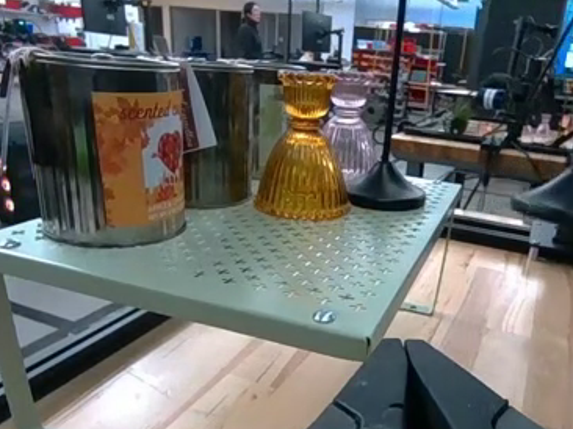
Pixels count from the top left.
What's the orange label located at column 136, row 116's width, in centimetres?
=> 4
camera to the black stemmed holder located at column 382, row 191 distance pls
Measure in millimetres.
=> 378
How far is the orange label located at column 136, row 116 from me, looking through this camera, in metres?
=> 0.25
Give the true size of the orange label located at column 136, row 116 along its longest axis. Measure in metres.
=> 0.07
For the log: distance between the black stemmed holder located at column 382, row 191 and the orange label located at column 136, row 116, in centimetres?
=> 18
